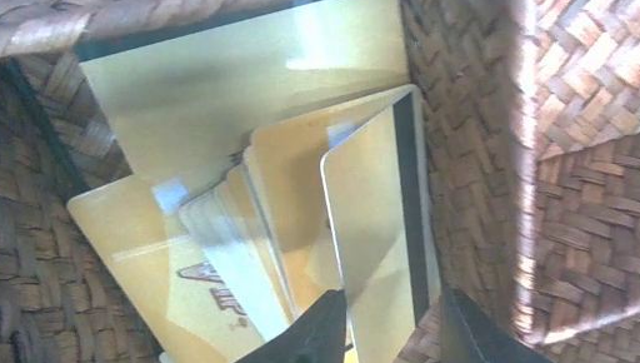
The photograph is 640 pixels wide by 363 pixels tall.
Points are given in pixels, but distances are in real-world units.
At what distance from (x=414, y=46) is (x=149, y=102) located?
0.073 m

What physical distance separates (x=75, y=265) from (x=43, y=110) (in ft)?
0.140

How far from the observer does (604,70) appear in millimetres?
178

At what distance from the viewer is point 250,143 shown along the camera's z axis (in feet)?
0.496

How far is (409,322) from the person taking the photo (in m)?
0.196

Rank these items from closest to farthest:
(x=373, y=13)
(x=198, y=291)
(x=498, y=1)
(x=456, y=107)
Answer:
(x=498, y=1), (x=456, y=107), (x=373, y=13), (x=198, y=291)

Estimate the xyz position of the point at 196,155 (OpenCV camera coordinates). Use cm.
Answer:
(-3.4, -0.7, 16.0)

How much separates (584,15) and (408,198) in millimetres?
81

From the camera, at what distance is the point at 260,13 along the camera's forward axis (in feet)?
0.486

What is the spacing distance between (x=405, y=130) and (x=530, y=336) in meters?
0.072

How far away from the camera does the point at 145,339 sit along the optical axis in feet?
0.631

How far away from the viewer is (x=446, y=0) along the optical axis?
121 mm

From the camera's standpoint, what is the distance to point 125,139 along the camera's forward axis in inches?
6.13

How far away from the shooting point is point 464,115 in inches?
4.90

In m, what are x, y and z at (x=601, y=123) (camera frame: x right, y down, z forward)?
(0.103, -0.022, 0.188)

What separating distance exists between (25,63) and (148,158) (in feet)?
0.121

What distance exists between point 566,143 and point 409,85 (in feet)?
0.233

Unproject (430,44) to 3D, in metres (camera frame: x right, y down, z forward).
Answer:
(0.028, -0.035, 0.138)

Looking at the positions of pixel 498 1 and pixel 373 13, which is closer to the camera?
pixel 498 1

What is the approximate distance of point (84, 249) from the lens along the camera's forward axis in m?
0.169

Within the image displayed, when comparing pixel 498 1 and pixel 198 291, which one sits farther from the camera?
pixel 198 291

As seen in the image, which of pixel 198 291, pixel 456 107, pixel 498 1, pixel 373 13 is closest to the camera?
pixel 498 1
